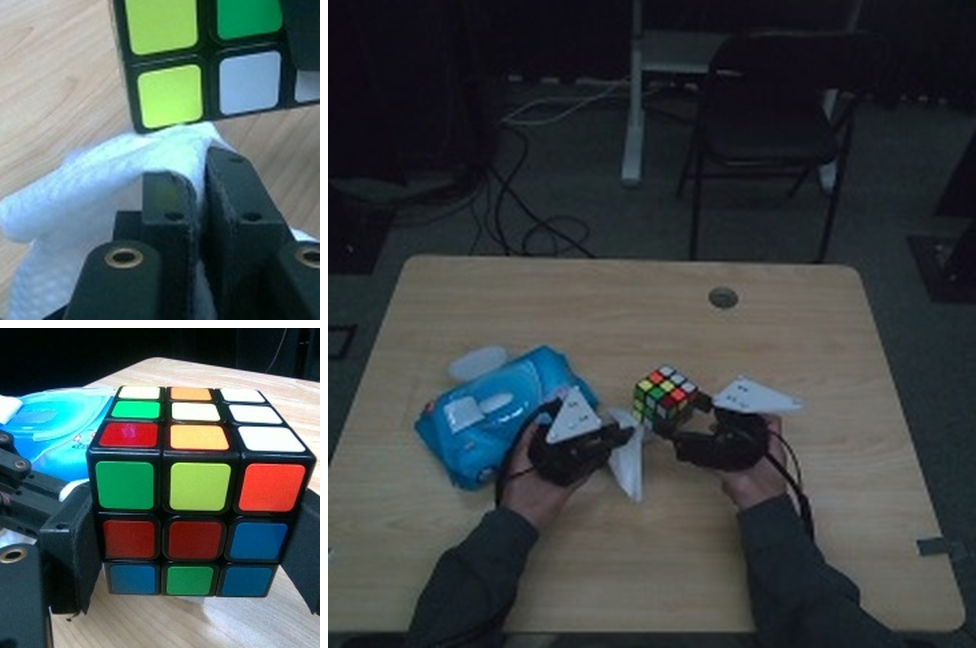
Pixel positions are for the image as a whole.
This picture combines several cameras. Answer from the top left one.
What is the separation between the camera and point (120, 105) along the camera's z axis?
244 mm

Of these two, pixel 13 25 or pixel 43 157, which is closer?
pixel 43 157

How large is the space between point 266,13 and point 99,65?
0.184 meters

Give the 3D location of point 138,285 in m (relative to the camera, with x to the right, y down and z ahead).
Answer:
(-0.003, 0.018, 0.065)

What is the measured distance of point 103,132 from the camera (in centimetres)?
22.9

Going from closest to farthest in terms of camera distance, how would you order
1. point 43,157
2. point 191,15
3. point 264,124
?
point 191,15 < point 43,157 < point 264,124

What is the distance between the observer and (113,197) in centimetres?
10.0

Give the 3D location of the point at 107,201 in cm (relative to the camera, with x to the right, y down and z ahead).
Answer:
(-1.2, 0.9, 10.1)

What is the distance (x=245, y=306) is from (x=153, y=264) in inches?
0.81

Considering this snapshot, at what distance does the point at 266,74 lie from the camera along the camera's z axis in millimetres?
104

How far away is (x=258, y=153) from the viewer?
22.0 cm

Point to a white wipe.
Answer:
[72, 203]

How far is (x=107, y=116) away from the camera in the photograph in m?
0.238

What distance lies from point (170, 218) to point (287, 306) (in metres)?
0.025

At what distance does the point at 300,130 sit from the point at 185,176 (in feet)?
0.503

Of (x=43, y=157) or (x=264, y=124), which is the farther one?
(x=264, y=124)

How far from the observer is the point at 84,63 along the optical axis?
0.271 m

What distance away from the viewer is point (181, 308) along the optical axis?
8.0 centimetres
